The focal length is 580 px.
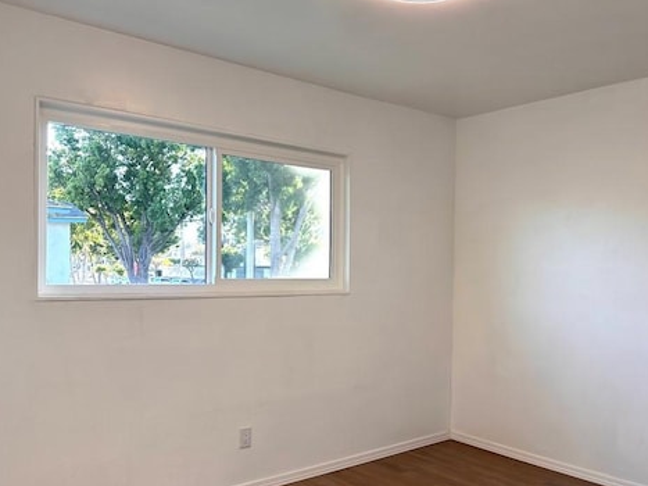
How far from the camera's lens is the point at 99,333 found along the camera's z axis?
2.92m

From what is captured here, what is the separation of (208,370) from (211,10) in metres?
1.83

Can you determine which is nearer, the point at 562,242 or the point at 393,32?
the point at 393,32

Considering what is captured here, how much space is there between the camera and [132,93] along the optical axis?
120 inches

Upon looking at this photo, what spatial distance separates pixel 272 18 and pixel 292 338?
1.82 m

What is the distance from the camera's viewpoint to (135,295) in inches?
119

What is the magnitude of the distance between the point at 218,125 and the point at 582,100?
230 centimetres

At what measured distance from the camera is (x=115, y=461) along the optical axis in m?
2.94

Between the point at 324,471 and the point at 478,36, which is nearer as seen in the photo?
the point at 478,36

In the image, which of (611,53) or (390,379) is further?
(390,379)

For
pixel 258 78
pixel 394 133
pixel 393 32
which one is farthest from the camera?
pixel 394 133

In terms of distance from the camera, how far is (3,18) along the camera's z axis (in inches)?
108

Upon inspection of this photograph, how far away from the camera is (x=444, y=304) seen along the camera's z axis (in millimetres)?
4442

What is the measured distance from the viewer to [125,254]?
3116 millimetres

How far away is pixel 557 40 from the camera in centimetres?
289

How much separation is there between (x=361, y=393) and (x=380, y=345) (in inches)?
14.3

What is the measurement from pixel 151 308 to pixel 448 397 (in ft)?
8.10

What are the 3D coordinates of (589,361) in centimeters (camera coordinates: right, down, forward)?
(170, 76, 359)

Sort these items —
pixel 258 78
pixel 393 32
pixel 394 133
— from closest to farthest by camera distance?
pixel 393 32 → pixel 258 78 → pixel 394 133

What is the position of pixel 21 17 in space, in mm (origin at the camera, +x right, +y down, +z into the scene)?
(-1349, -1007, 2769)

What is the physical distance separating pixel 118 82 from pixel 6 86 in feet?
1.62

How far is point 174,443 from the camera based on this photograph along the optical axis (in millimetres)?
3114

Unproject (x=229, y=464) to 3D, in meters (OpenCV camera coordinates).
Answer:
(-0.53, 1.26, 3.31)
